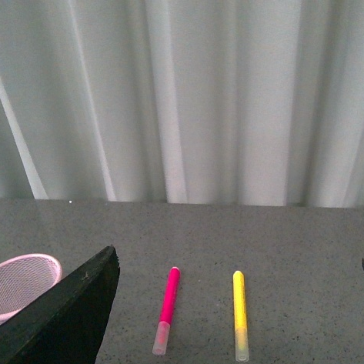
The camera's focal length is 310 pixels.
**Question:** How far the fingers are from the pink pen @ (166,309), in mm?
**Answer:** I'd put it at 345 millimeters.

